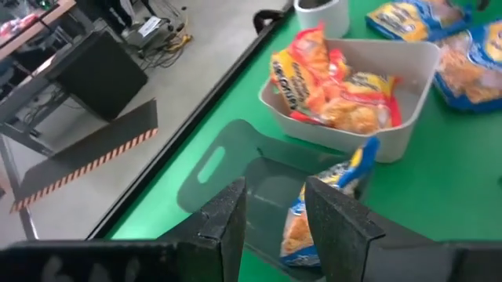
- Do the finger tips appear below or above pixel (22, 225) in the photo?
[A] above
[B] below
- [A]
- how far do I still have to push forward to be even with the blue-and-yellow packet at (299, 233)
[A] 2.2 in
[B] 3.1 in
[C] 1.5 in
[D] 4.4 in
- [D]
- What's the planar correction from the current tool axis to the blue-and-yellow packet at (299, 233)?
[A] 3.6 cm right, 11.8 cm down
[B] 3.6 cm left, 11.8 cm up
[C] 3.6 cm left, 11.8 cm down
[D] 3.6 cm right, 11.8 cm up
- [A]
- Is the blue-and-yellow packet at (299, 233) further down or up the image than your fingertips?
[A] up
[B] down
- [B]
